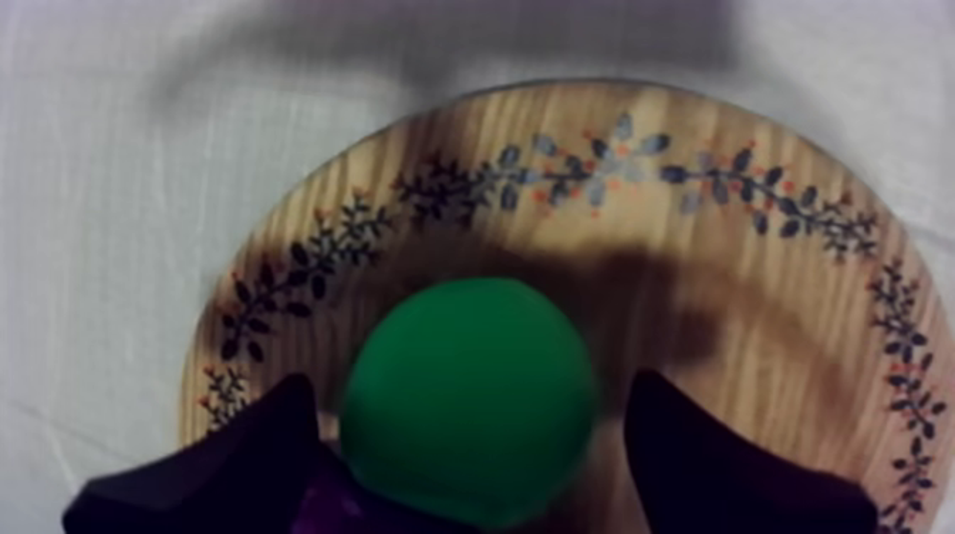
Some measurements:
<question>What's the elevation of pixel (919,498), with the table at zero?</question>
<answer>~1.6 cm</answer>
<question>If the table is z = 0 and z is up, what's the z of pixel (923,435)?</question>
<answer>~1.5 cm</answer>
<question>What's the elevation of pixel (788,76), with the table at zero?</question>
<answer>~0.0 cm</answer>
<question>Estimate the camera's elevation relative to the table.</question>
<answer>~16.5 cm</answer>
